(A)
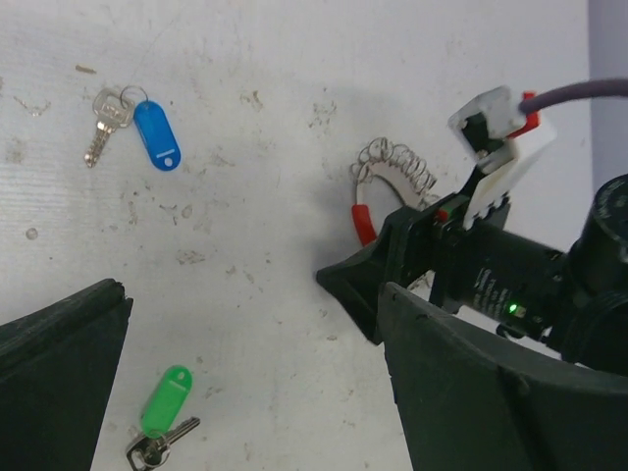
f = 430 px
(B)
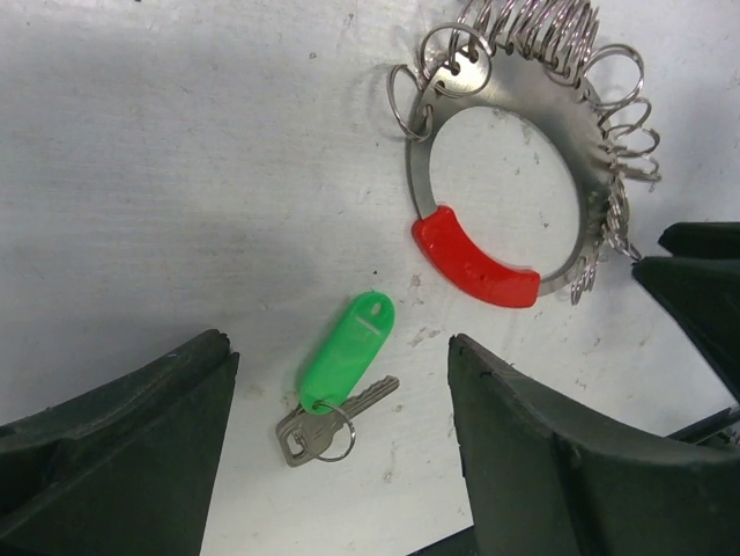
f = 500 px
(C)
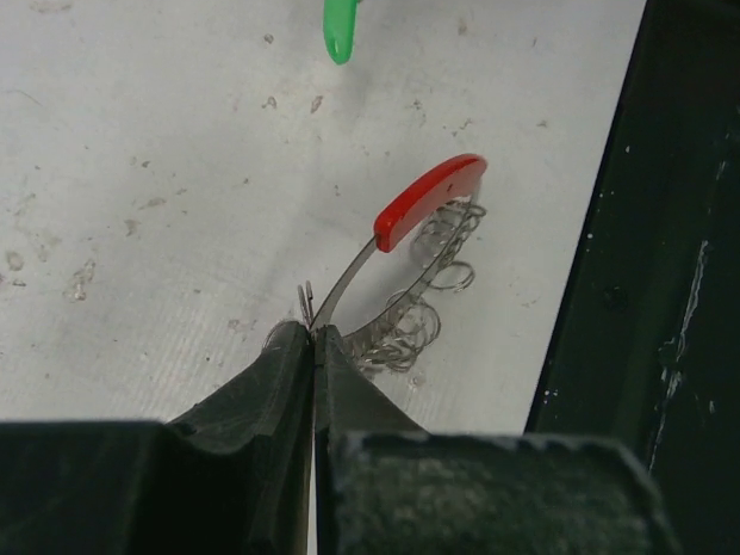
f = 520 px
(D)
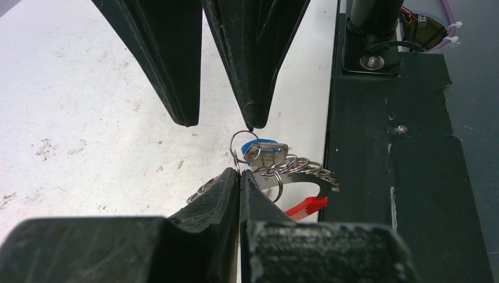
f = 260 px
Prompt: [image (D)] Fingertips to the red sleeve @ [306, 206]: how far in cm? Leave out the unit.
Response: 7.1

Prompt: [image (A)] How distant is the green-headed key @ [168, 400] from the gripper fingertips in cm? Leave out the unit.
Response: 17.6

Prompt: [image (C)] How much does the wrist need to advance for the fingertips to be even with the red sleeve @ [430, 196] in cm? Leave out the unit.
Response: 4.4

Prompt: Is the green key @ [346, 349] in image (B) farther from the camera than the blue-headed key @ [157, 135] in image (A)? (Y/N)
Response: N

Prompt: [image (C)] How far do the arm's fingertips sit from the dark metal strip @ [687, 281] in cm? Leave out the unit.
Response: 23.3

